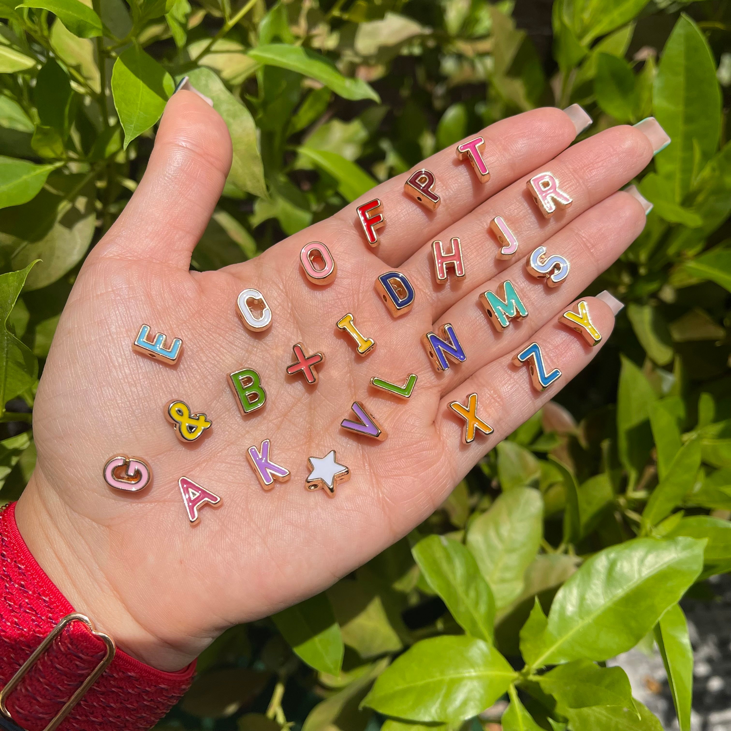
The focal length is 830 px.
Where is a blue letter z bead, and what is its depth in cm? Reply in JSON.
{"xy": [537, 367], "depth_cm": 20.3}
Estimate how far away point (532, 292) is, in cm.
21.2
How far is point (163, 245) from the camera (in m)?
0.184
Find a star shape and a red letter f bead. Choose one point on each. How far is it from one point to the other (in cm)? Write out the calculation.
Star shape: at (326, 473), depth ≈ 19.5 cm
Red letter f bead: at (371, 219), depth ≈ 20.3 cm
Gap across the image ≈ 6.2 cm
Depth gap = 20.3 - 19.5 = 0.8 cm
Distance = √(gap across the image² + depth gap²) = √(6.2² + 0.8²) = 6.3 cm
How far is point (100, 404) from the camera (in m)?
0.183
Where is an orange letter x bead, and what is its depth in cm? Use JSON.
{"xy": [471, 419], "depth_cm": 20.0}
